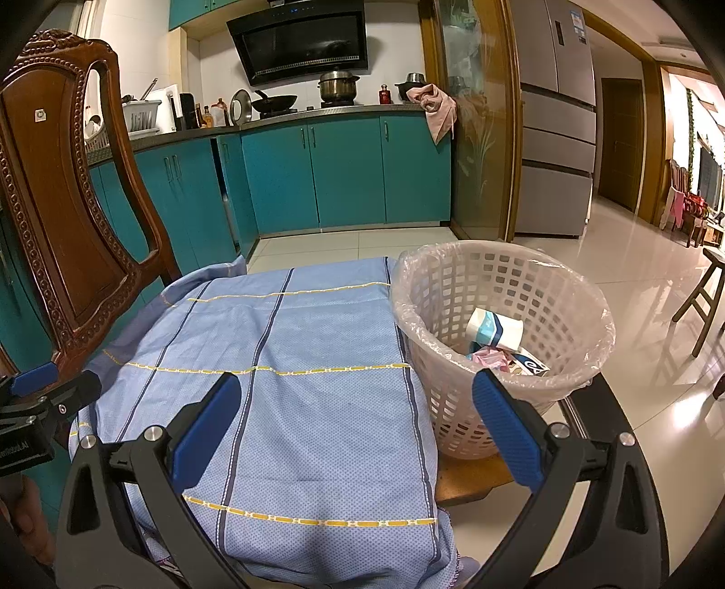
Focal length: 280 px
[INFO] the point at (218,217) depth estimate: 1.25 m
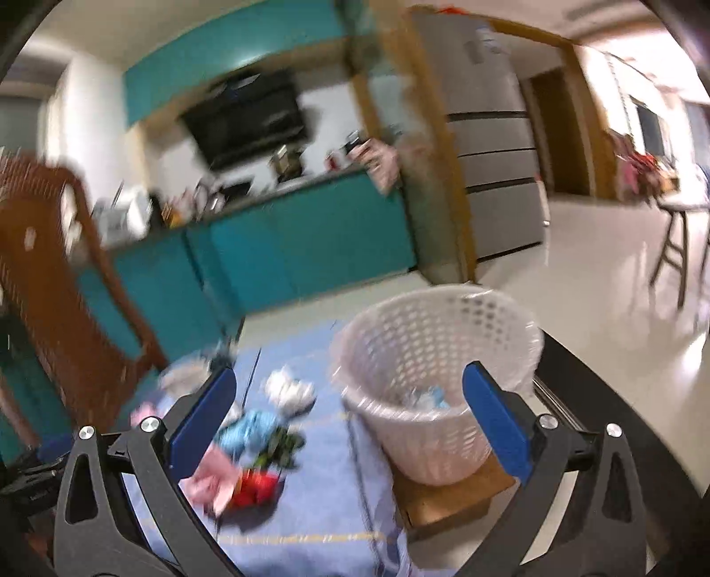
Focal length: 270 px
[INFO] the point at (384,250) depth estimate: 1.80 m
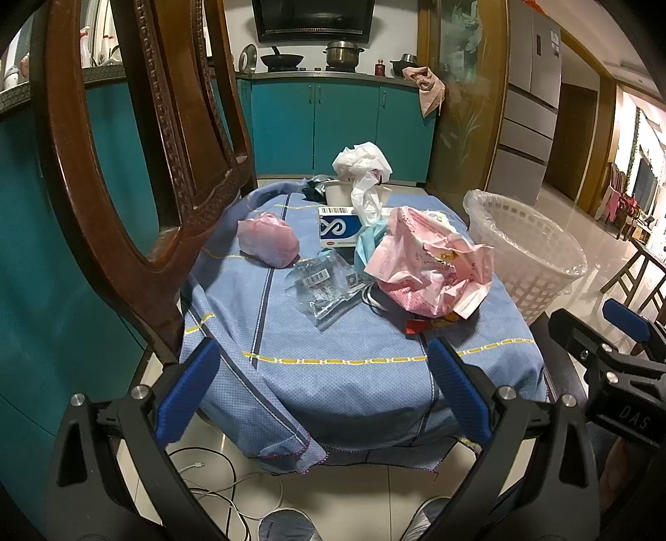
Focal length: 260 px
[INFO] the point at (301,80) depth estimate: 1.33 m
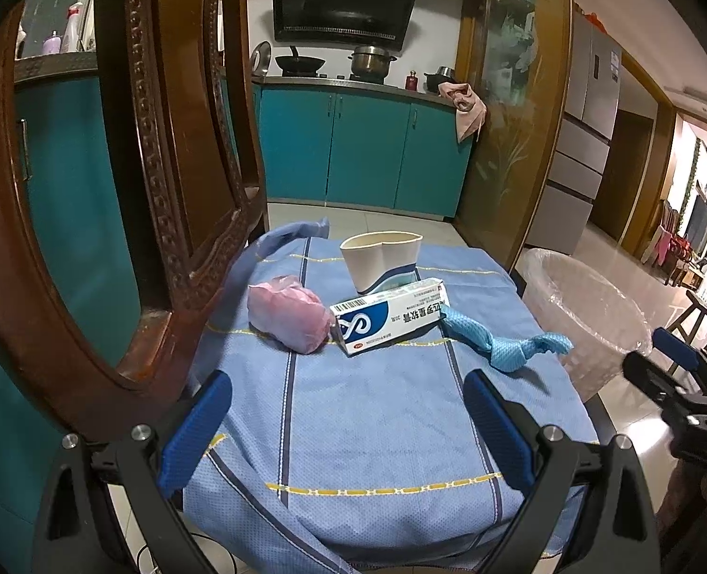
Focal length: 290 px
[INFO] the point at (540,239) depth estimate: 1.72 m
